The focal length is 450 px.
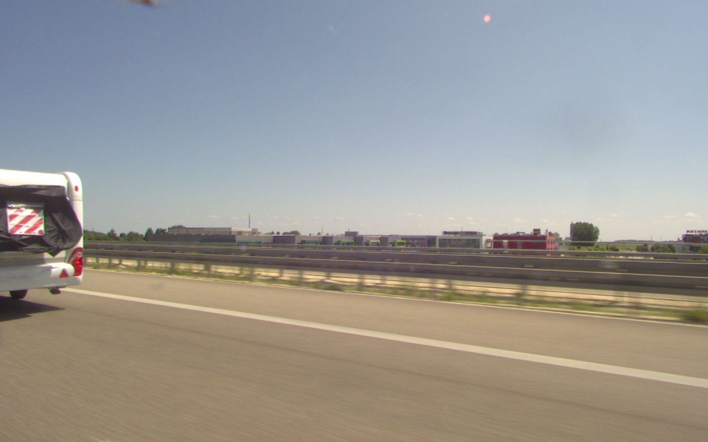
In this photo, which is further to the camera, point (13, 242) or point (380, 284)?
point (380, 284)

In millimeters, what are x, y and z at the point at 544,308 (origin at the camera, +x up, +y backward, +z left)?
(-1744, -9008, -3938)

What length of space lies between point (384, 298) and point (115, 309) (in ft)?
16.9

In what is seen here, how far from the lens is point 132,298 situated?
33.0 ft

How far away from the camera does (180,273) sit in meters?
16.7

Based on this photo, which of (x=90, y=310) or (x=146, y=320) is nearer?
(x=146, y=320)

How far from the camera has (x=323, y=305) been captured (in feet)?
29.0

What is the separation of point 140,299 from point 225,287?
7.42 ft

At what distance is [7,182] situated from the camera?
6.75 metres

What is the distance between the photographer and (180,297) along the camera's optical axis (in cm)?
1006

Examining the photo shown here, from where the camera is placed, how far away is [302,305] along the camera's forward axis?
29.1 feet

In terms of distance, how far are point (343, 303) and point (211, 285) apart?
4829 millimetres

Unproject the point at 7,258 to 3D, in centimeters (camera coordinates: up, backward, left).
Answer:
(-53, -703, 516)

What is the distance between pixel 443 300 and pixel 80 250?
7157 mm

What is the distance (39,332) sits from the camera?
676 cm

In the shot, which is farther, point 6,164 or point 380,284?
point 380,284

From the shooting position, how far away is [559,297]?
1026cm

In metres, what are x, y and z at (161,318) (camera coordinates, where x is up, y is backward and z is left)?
(-1.57, -7.69, 3.20)

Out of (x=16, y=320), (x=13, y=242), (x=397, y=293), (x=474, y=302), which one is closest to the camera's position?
(x=13, y=242)

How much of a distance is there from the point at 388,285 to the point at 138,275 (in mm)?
8216

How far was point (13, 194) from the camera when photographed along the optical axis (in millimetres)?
6724

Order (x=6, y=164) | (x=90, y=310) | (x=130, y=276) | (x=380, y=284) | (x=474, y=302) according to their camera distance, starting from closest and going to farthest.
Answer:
(x=6, y=164), (x=90, y=310), (x=474, y=302), (x=380, y=284), (x=130, y=276)

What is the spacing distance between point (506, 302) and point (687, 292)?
3467mm
